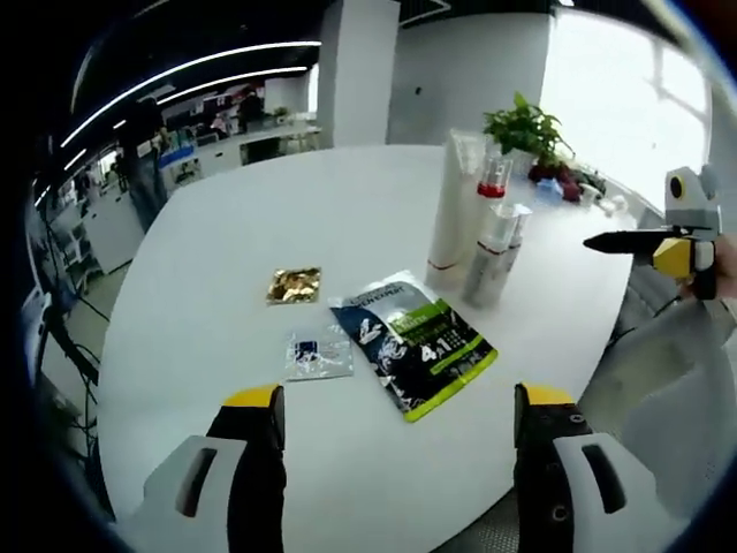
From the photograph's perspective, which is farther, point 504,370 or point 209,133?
point 209,133

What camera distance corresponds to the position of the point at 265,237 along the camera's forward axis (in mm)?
368

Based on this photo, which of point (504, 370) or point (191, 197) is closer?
point (504, 370)

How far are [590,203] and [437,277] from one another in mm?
1079

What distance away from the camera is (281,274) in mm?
301

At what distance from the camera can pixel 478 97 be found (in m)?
1.963

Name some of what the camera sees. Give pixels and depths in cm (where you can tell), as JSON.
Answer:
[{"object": "white table", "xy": [230, 230], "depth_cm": 38.7}, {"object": "tall white tube", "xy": [451, 213], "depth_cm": 23.4}, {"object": "green label", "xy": [415, 342], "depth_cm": 23.4}, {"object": "potted plant", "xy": [524, 127], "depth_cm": 73.1}, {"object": "small clear sachet", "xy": [317, 351]}, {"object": "gold sachet", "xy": [294, 285], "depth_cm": 28.9}]

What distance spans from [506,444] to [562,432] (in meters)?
0.135

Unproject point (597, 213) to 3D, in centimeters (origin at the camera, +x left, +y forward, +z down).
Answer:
(-89.3, 75.0, -30.7)

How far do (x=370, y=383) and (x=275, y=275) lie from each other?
0.632ft

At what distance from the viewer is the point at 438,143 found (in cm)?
268.8

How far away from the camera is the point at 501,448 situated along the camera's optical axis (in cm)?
15.6

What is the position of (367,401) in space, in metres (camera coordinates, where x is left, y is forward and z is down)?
(0.020, 0.189, 0.099)

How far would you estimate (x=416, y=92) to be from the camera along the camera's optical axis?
2463mm

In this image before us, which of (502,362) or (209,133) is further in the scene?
(209,133)

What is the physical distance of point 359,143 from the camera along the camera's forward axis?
2.520 metres

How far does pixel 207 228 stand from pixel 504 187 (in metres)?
0.536

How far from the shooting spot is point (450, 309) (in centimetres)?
27.3
